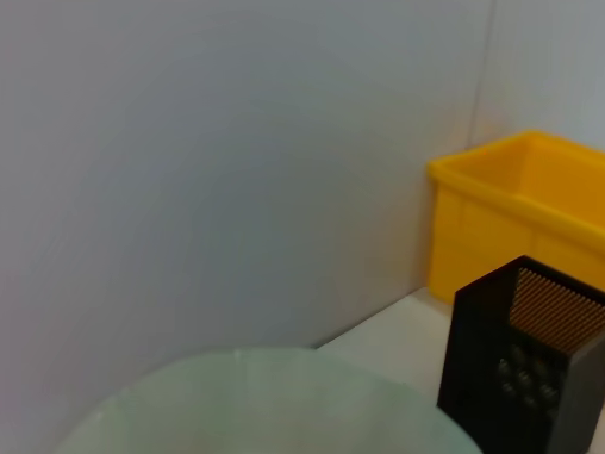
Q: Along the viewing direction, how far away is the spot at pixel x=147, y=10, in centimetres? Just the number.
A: 33.4
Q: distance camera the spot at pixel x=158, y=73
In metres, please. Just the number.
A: 0.351
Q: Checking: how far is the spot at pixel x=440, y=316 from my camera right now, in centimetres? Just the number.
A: 58.2
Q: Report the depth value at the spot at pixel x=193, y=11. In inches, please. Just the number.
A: 13.8
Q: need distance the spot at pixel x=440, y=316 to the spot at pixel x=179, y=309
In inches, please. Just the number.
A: 9.6
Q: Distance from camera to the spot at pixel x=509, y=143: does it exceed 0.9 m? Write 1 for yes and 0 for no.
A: 0
